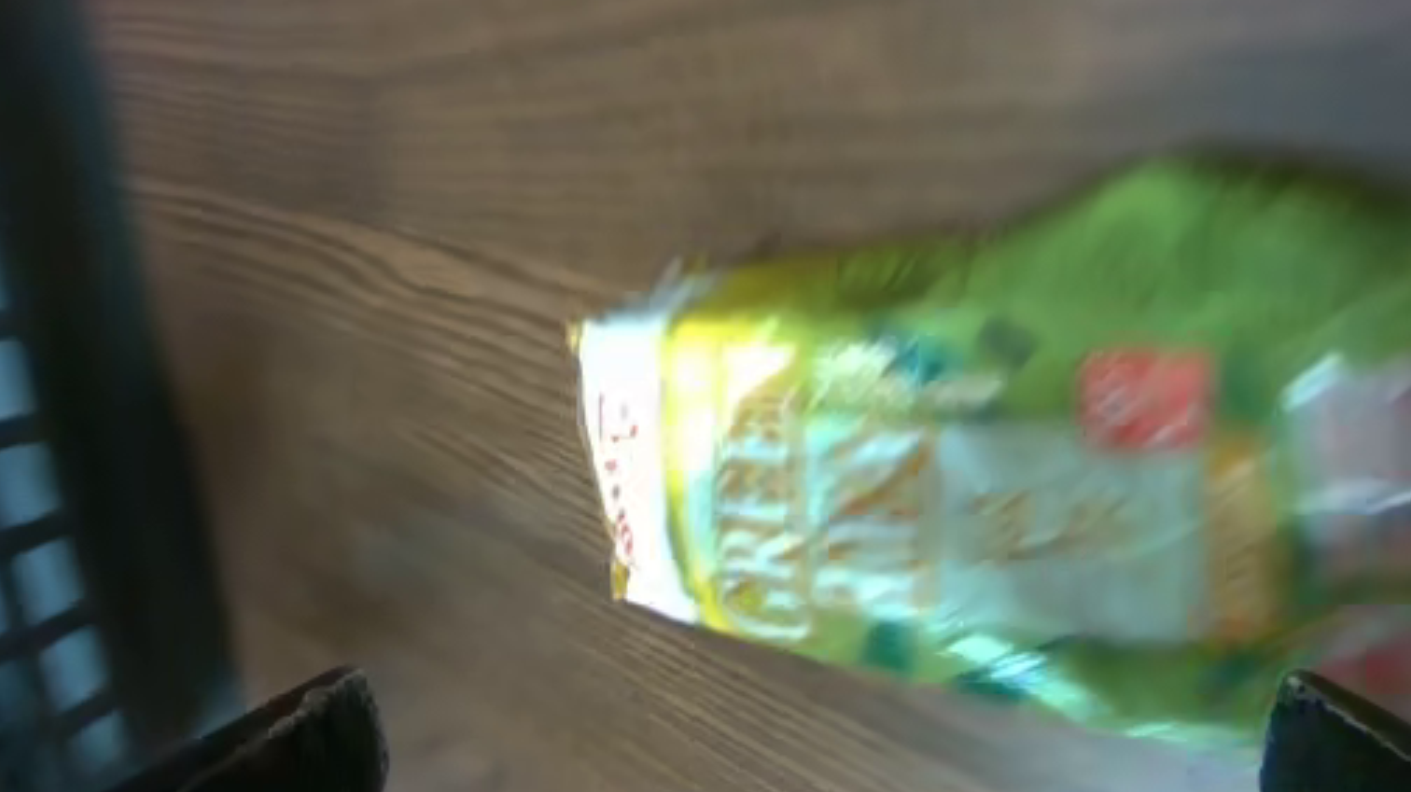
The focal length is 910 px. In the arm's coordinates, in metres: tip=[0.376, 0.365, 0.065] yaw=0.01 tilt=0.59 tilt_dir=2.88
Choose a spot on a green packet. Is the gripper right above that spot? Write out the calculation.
Green packet: at (1087, 463)
Going straight down, the gripper lands at: (1012, 537)
Offset right in the image ~ 0.009 m
Offset up in the image ~ 0.013 m
Image right, in the arm's axes = (cos(yaw), sin(yaw)) = (cos(0.01), sin(0.01)) = (1.000, 0.010)
Image up, in the arm's axes = (-sin(yaw), cos(yaw)) = (-0.010, 1.000)
Move = offset right * image right + offset up * image up = 0.009 * (1.000, 0.010) + 0.013 * (-0.010, 1.000) = (0.009, 0.013) m
New position = tip + move = (0.376, 0.365) + (0.009, 0.013) = (0.385, 0.378) m
Distance to move = sqrt(0.009**2 + 0.013**2) = 0.016 m
Lined up (within 0.02 m)? 0.016 < 0.02, so yes
